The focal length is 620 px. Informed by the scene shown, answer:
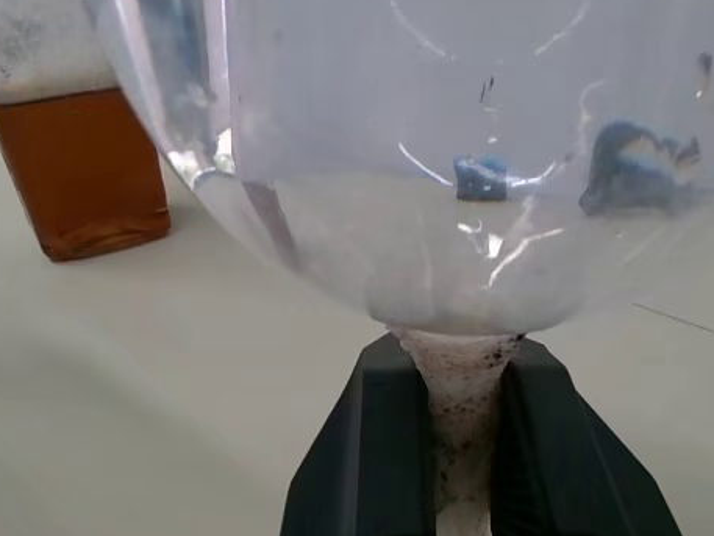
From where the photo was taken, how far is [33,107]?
22.8 centimetres

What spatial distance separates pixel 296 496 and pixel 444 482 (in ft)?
0.072

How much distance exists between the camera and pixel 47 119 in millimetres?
231

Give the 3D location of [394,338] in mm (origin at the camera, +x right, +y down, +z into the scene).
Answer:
(5, 9, 83)

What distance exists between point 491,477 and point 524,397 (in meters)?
0.014

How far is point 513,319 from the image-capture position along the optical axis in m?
0.071

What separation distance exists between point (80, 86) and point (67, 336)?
0.302ft

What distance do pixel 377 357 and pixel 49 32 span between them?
8.00 inches

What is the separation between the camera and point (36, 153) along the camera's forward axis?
234 millimetres

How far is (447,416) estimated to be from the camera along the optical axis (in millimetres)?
74

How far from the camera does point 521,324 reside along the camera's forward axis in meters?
0.071

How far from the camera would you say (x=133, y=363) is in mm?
196

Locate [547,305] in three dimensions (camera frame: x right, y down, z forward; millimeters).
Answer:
(22, 4, 71)

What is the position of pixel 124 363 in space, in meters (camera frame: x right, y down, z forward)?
(-0.073, 0.030, 0.196)

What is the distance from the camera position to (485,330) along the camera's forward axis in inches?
2.79

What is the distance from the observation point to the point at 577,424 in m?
0.067
